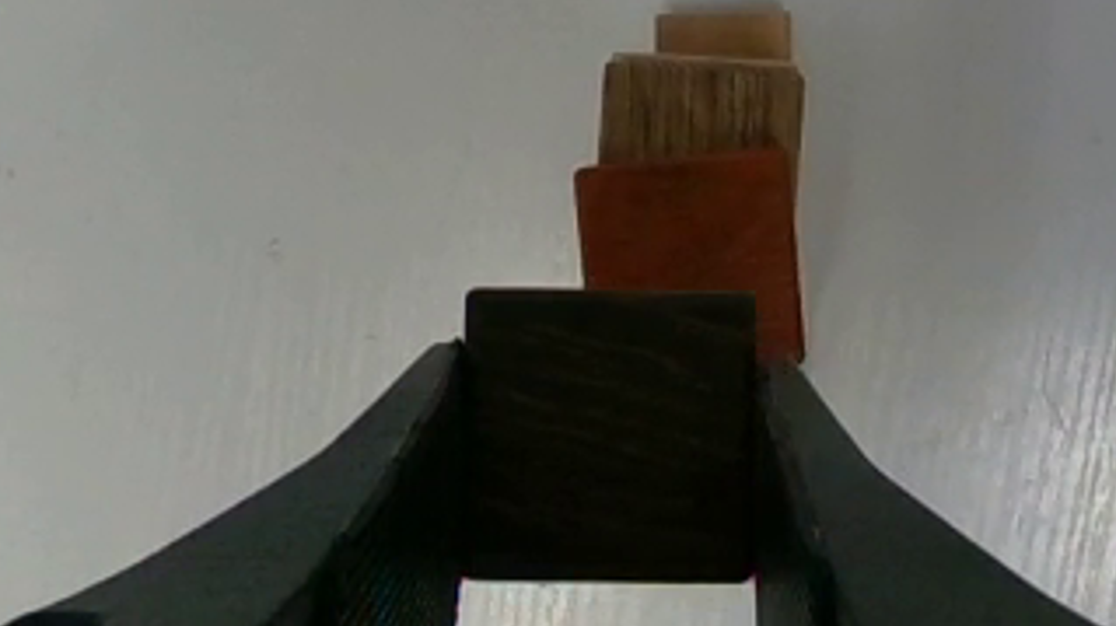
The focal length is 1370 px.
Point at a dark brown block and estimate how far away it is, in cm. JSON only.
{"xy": [613, 400], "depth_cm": 13.9}
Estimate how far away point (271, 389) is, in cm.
27.0
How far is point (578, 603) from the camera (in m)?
0.27
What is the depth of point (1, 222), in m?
0.27
